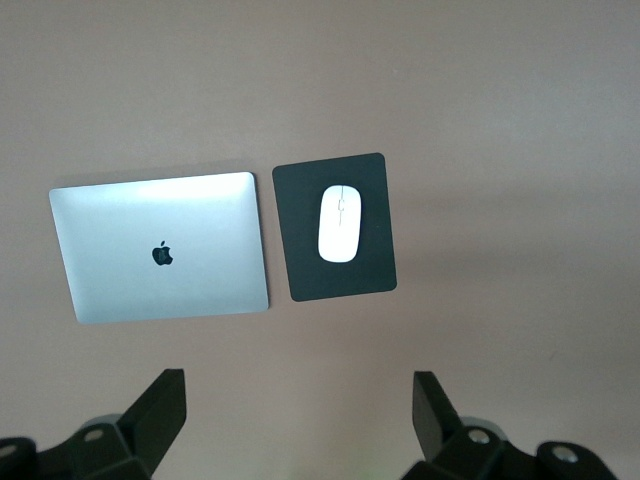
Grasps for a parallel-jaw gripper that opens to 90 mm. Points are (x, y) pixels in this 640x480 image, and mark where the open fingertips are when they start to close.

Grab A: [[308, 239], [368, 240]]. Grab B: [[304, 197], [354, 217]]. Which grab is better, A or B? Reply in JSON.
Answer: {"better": "A", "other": "finger_hits_object"}

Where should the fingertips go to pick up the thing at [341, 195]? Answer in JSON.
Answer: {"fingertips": [[313, 222], [365, 223]]}

